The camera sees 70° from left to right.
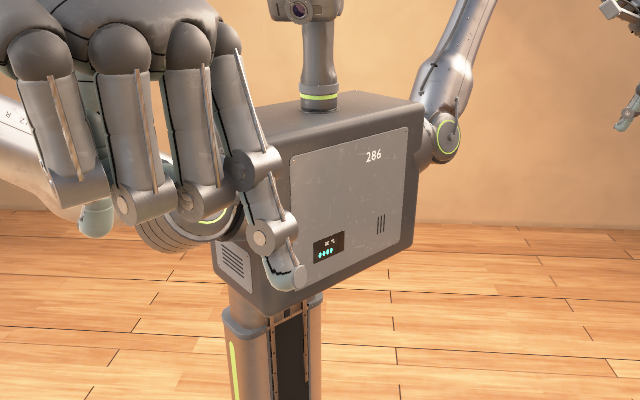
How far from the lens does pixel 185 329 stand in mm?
2408

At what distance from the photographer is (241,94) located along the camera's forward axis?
19.3 cm

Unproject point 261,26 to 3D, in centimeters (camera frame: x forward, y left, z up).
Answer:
(304.7, 39.0, 115.7)

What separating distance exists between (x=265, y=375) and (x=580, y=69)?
2947 millimetres

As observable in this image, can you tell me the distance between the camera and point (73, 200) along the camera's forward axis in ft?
0.53

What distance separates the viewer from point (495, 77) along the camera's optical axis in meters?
3.05

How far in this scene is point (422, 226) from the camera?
347.5 centimetres

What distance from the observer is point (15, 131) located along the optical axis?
46.8 centimetres

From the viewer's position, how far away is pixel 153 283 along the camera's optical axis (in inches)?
110.14

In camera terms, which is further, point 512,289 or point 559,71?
point 559,71

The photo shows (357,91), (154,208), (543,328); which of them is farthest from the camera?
(543,328)

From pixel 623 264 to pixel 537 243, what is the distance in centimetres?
51.9

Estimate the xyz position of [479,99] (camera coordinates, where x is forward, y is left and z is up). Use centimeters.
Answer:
(312.0, -108.9, 68.6)

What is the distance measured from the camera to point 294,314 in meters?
1.05

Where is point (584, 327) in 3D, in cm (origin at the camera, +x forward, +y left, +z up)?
(240.7, -139.3, -67.2)

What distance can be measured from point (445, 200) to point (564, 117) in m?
0.97

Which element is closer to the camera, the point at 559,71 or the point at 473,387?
the point at 473,387

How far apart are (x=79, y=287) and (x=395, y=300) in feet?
6.21

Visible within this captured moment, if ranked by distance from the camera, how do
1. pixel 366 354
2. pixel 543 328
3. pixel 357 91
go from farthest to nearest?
pixel 543 328 > pixel 366 354 > pixel 357 91

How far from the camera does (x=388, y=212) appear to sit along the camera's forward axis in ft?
2.71

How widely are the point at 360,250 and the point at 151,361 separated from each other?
178.4 centimetres

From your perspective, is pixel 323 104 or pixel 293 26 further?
pixel 293 26

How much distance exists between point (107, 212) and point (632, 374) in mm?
2545
